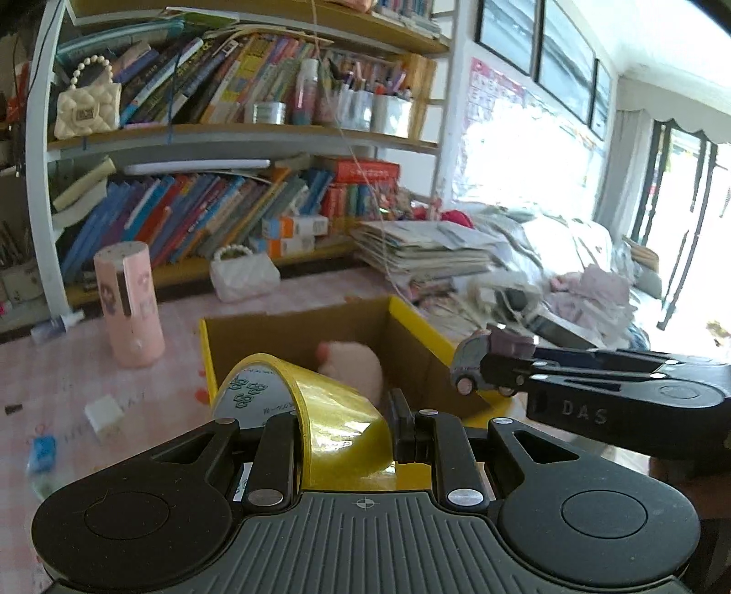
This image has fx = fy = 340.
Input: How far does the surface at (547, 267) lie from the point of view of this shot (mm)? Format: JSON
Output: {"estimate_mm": 1646}
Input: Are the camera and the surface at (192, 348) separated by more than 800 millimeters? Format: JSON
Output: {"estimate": false}
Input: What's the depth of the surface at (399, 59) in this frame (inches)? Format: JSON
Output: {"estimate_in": 29.3}
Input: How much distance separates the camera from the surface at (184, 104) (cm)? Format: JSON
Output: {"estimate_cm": 51.0}
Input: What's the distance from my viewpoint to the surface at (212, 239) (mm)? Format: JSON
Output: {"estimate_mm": 687}
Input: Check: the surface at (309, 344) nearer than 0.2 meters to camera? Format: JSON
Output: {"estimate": false}
